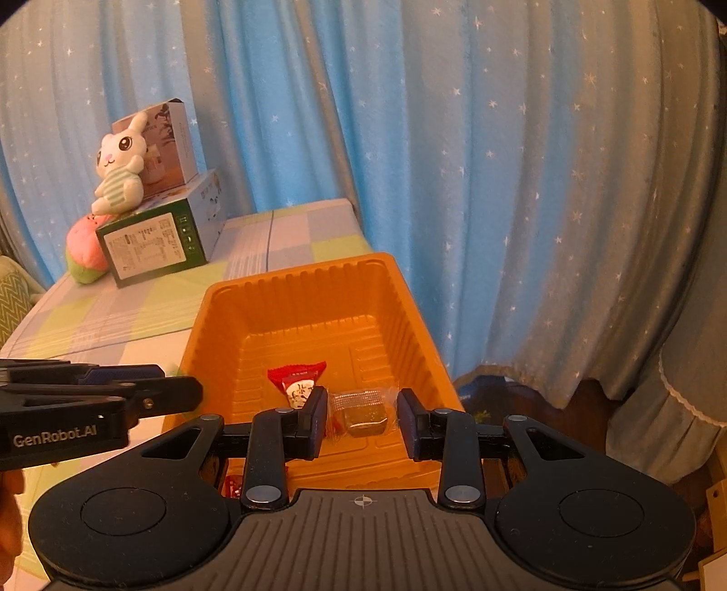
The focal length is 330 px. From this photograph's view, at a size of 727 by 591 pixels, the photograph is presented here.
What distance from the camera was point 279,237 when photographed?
0.601m

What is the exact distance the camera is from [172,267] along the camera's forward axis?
20.98 inches

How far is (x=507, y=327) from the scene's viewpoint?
1020 mm

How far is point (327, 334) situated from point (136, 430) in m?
0.240

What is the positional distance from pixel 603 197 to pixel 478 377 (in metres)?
0.775

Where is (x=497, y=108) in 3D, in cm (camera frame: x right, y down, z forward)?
(30.0, -45.7, 61.5)

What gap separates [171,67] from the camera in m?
0.591

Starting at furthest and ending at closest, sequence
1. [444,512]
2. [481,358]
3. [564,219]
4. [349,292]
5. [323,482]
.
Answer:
1. [481,358]
2. [564,219]
3. [349,292]
4. [323,482]
5. [444,512]

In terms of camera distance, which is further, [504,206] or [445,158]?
[504,206]

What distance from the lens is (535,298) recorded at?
933 mm

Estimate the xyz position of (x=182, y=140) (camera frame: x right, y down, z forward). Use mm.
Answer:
(-372, -361, 567)

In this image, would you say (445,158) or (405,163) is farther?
(405,163)

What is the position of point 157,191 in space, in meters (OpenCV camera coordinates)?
(-0.412, -0.248, 0.563)

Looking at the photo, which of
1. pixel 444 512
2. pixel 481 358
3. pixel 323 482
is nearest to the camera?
pixel 444 512

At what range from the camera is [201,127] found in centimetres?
62.8

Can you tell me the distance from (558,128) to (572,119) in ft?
0.158

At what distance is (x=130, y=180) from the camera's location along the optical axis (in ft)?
1.478

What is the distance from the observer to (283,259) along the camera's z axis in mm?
528

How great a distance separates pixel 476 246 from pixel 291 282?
0.617 m

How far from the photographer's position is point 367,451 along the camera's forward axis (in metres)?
0.258

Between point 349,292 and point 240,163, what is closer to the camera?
point 349,292

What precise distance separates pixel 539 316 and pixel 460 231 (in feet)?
1.389

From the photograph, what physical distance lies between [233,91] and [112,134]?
291mm
